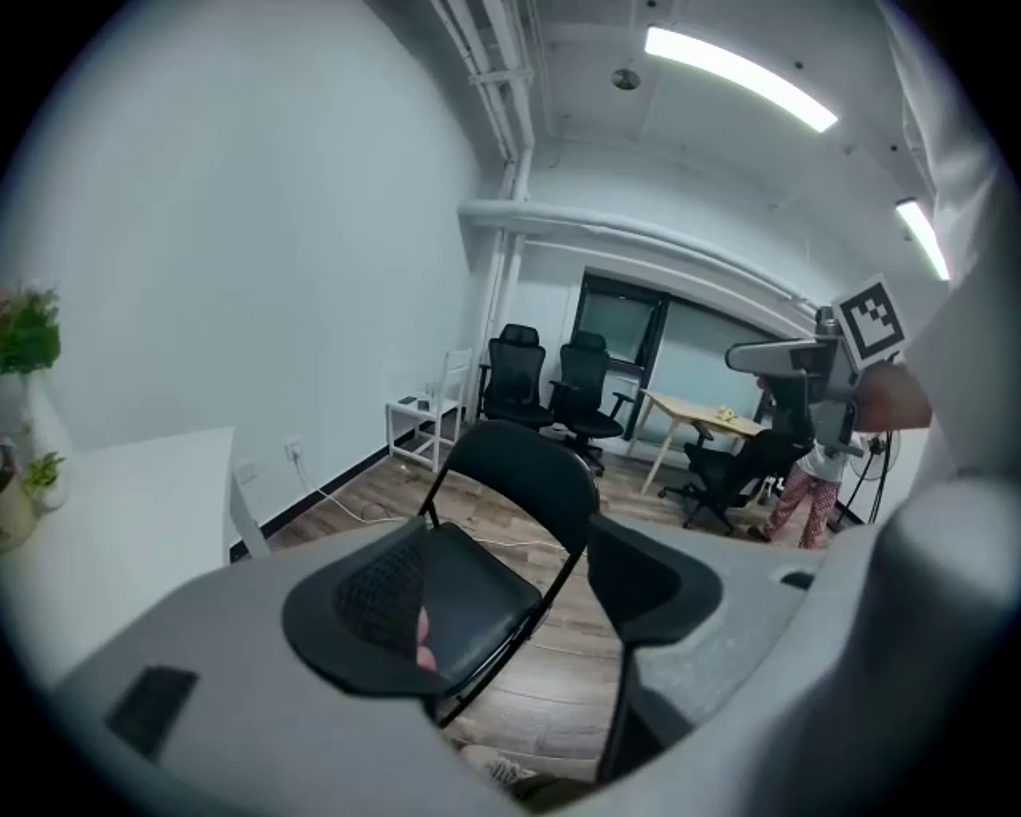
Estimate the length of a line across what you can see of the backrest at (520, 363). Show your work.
Real size ≈ 46.4 cm
Edge pixels: (490, 361), (541, 366)
Apparent size = sqrt((541 - 490)^2 + (366 - 361)^2) = 51 px
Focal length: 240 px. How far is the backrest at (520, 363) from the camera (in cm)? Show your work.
Depth = focal length * real size / apparent size = 240 * 46.4 / 51 = 218.4 cm
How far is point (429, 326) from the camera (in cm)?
187.7
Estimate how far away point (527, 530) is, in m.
1.291
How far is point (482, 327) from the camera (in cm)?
225.2
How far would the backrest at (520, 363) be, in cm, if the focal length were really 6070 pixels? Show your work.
Depth = focal length * real size / apparent size = 6070 * 46.4 / 51 = 5522.5 cm
